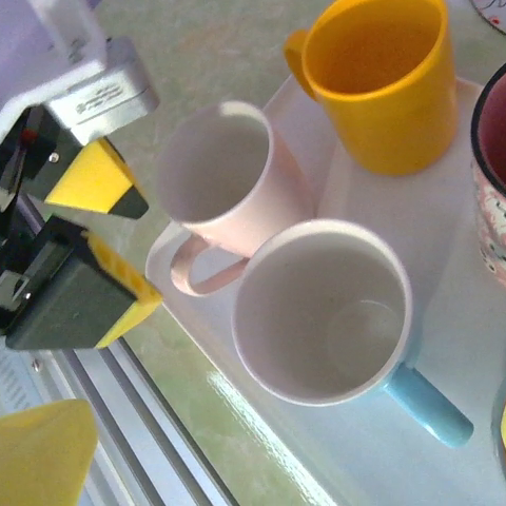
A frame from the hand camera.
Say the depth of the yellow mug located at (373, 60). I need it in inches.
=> About 11.1 in from the camera.
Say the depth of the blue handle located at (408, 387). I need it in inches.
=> About 6.4 in from the camera.
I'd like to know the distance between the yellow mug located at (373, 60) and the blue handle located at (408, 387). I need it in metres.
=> I get 0.222 m.
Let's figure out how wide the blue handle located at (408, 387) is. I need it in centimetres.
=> It measures about 1.4 cm.
